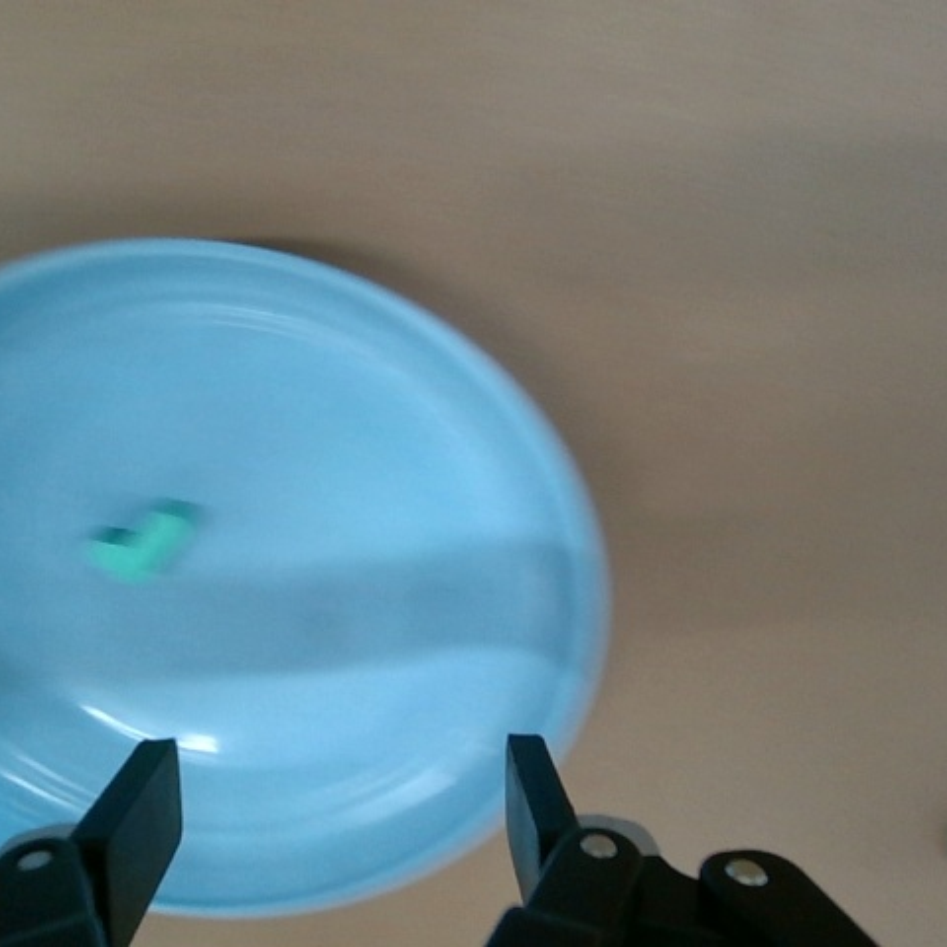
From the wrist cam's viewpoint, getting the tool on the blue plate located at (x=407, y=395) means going up.
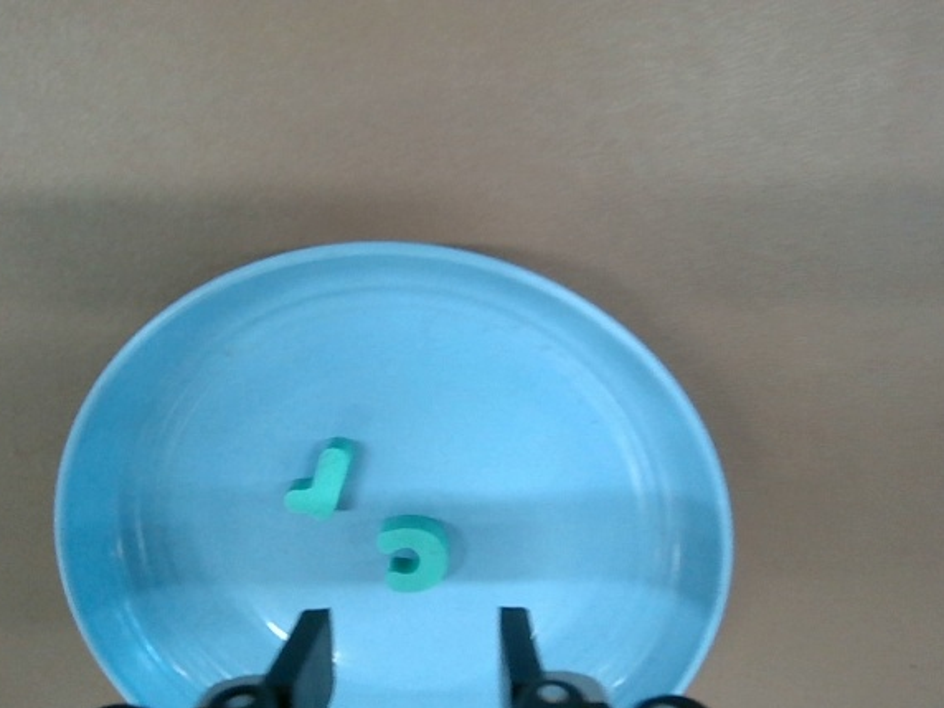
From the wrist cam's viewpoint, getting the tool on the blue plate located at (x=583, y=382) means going up.
